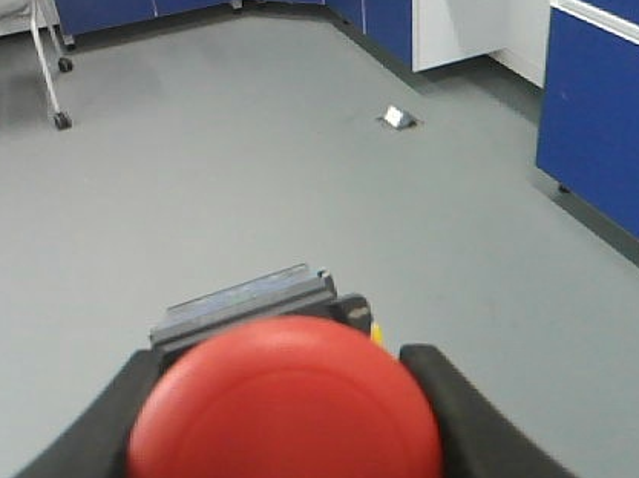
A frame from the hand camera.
How far back from the lens is the spot at pixel [550, 49]? Tell me briefly.
Answer: Roughly 1.78 meters.
How far away from the viewer does the spot at pixel [11, 320] sit? Tell me briefly.
Answer: 1.75 meters, roughly.
The spot at pixel [354, 278] and the spot at pixel [287, 71]: which one is nearer to the camera? Answer in a sentence.
Answer: The spot at pixel [354, 278] is closer to the camera.
Report the depth value at the spot at pixel [187, 340]. Answer in a sentence.
Answer: Its depth is about 0.16 meters.
